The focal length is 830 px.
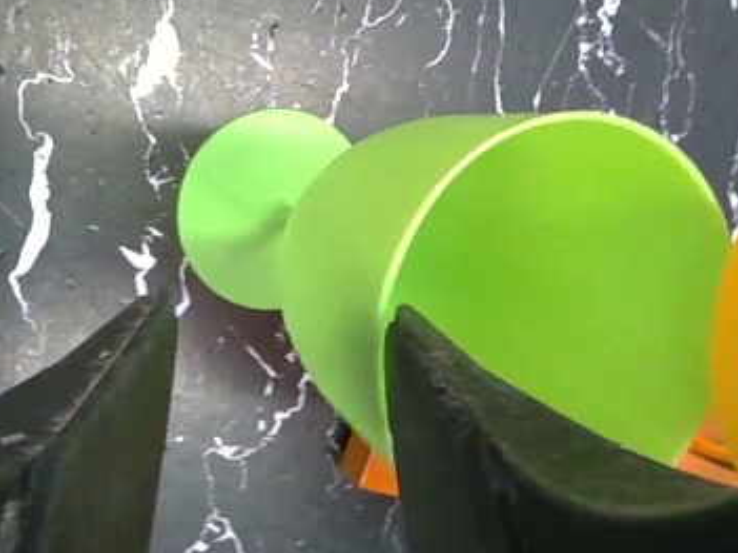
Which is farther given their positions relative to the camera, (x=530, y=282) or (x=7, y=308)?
(x=7, y=308)

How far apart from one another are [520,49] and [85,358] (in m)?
0.268

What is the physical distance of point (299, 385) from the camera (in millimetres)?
322

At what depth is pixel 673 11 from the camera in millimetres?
366

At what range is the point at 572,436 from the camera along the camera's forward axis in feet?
0.290

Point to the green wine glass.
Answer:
[533, 255]

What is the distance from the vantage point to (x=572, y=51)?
1.136 ft

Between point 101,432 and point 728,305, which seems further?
point 728,305

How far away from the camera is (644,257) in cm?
18.7

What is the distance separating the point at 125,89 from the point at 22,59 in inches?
1.37

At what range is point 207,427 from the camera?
1.012ft

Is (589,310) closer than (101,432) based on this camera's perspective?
No

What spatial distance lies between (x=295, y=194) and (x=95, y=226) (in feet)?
0.234

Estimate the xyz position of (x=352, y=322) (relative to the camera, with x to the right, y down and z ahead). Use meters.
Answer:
(-0.003, 0.008, 0.154)

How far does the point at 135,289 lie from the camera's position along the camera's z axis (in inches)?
11.24

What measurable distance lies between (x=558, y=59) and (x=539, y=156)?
0.181 metres

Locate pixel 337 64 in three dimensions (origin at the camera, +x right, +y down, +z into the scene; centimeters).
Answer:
(-1.2, -7.9, 30.1)

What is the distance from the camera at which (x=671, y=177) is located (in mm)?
166
